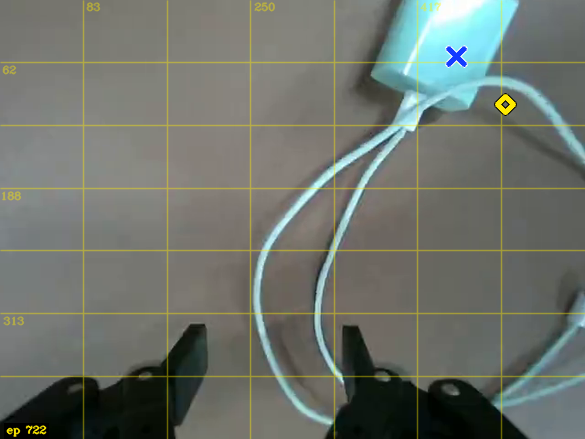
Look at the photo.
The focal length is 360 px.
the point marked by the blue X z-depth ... 0.141 m
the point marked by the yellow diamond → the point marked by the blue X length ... 0.047 m
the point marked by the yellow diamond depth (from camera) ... 0.169 m
